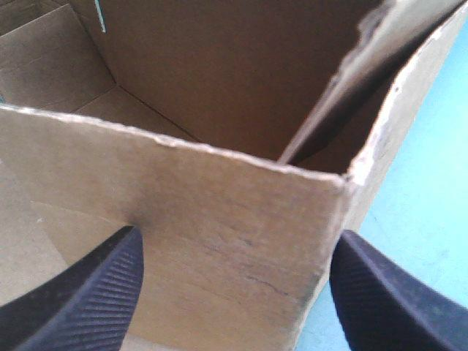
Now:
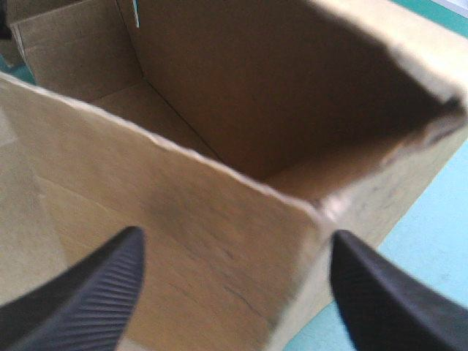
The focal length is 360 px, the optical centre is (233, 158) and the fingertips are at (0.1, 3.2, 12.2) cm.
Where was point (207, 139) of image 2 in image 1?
[191, 130]
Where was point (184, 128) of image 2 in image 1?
[165, 124]
